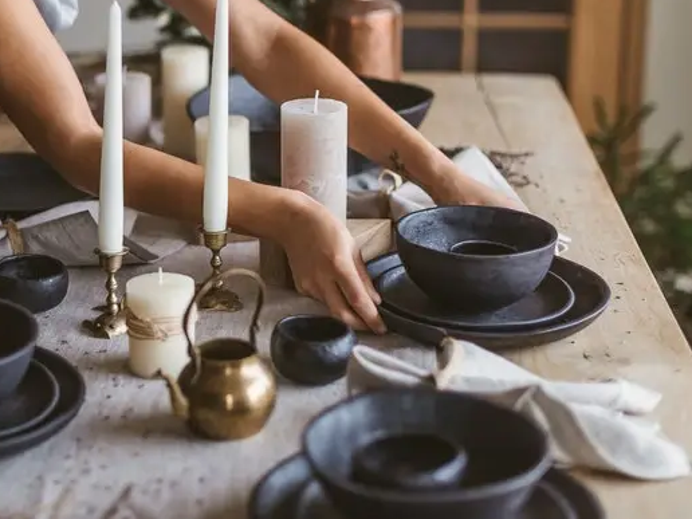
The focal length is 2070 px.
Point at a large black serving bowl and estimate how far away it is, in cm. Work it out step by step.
Position in the image: (271, 120)
Opposite edges: (193, 120), (427, 109)
Size in pixels = √((427 - 193)² + (120 - 109)²) = 234 px
True size ≈ 31.2 cm
Distance from the camera = focal length × true size / size in pixels = 2070 × 31.2 / 234 = 276.0 cm
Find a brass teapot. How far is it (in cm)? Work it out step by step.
Position in the image: (224, 380)
Opposite edges: (219, 439), (234, 270)
Size in pixels = √((234 - 219)² + (439 - 270)²) = 170 px
True size ≈ 14.9 cm
Distance from the camera = focal length × true size / size in pixels = 2070 × 14.9 / 170 = 181.4 cm
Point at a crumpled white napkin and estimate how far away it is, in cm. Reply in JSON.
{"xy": [541, 400], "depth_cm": 182.8}
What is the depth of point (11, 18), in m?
2.130
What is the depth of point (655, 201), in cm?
364.7
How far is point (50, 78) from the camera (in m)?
2.135
